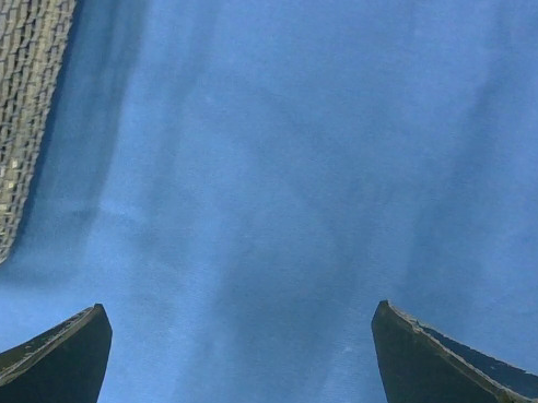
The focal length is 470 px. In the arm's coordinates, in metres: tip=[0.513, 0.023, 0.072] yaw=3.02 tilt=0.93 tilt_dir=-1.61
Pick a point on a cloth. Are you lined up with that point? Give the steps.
Cloth: pixel (319, 157)
Going straight down, the gripper lands at: (255, 307)
Gap right in the image ≈ 0.027 m
Gap up in the image ≈ 0.065 m
Image right, in the arm's axes = (cos(yaw), sin(yaw)) = (cos(3.02), sin(3.02)) = (-0.993, 0.121)
Image up, in the arm's axes = (-sin(yaw), cos(yaw)) = (-0.121, -0.993)
Move = gap right * image right + gap up * image up = 0.027 * (-0.993, 0.121) + 0.065 * (-0.121, -0.993) = (-0.035, -0.061) m
New position = tip + move = (0.513, 0.023) + (-0.035, -0.061) = (0.478, -0.038) m
Distance to move = sqrt((-0.035)^2 + (-0.061)^2) = 0.070 m
Lined up (within 0.02 m)? 0.070 >= 0.02, so no
